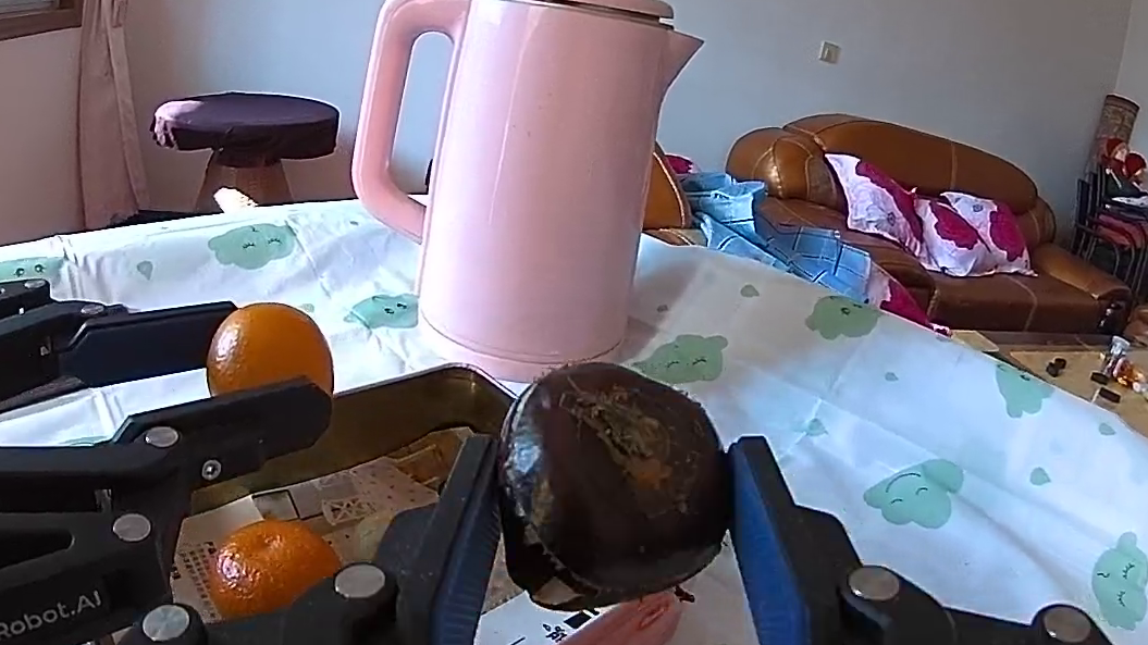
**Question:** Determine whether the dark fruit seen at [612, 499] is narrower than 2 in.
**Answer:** yes

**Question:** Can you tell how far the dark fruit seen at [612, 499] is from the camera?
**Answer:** 3.9 in

